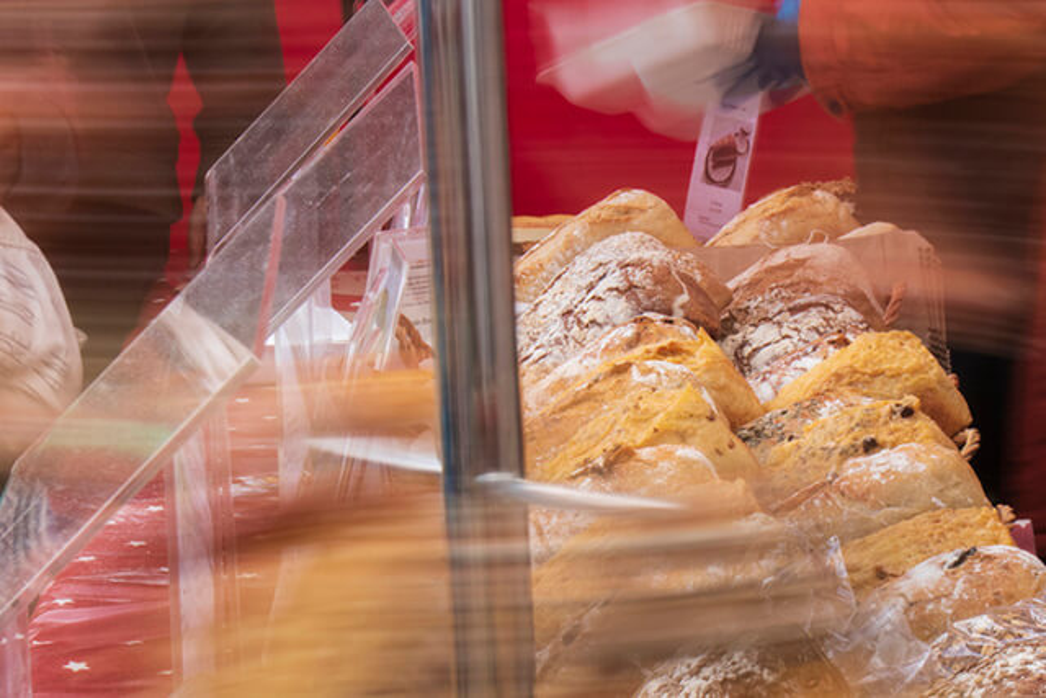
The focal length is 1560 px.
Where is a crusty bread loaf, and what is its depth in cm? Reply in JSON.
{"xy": [669, 352], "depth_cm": 104.8}
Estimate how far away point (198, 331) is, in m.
0.724
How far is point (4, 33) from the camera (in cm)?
138.9
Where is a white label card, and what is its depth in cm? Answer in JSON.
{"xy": [721, 165], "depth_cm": 140.8}
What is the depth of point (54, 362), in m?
1.133
